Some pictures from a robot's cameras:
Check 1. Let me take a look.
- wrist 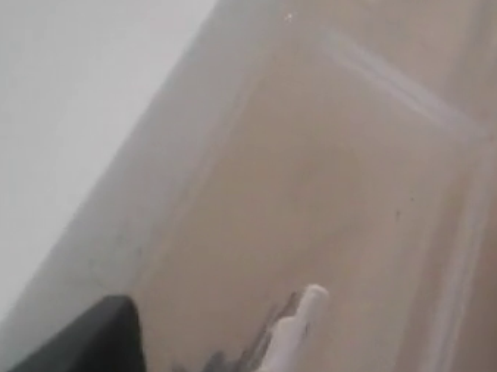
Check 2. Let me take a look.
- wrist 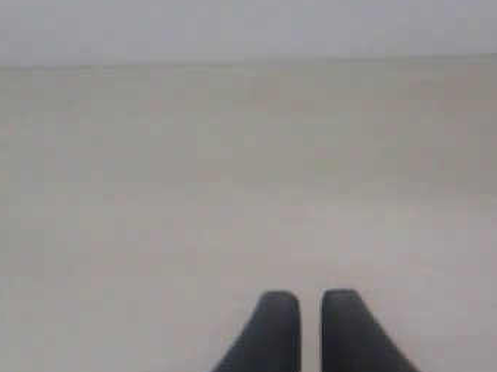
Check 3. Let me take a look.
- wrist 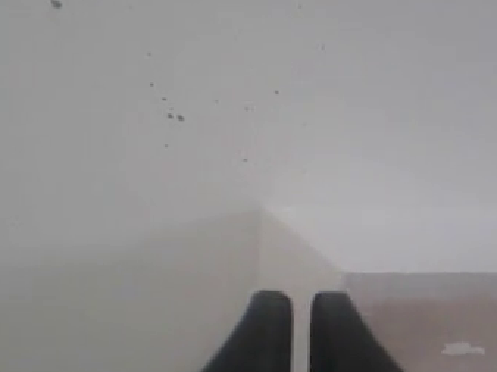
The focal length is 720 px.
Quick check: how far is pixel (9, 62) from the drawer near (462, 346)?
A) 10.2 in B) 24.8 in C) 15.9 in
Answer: C
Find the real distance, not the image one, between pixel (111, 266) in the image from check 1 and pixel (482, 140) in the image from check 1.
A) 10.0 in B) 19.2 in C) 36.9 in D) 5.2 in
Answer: D
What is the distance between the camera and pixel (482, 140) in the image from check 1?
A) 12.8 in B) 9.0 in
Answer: B
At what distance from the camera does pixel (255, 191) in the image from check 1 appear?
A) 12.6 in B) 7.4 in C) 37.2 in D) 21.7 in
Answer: B
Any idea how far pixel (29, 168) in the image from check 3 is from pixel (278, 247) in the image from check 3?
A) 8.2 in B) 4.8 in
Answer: A
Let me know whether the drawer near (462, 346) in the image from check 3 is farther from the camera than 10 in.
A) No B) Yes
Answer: B
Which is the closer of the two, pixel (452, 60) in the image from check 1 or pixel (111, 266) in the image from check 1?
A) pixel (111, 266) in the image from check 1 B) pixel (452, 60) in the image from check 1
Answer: A
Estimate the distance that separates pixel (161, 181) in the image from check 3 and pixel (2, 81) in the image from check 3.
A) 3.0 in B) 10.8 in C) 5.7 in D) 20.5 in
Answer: C
